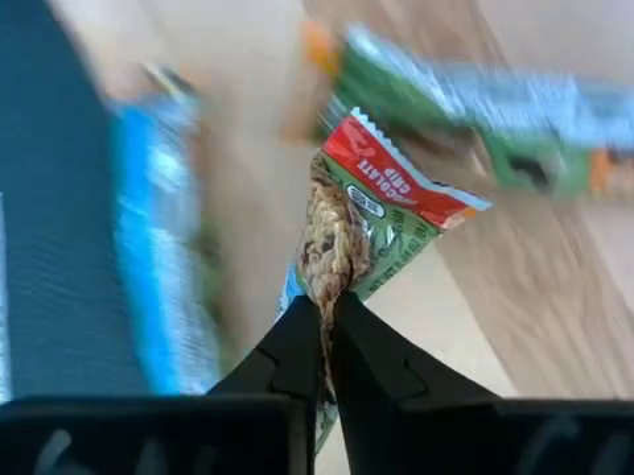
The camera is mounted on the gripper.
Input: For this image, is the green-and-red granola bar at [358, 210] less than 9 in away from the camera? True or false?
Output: true
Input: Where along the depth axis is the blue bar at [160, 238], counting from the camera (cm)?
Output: 13 cm
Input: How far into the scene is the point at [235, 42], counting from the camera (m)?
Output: 0.14 m
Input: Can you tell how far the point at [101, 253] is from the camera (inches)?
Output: 6 in
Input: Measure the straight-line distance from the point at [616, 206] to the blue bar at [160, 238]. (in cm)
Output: 15 cm
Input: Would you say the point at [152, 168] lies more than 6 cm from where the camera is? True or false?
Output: true
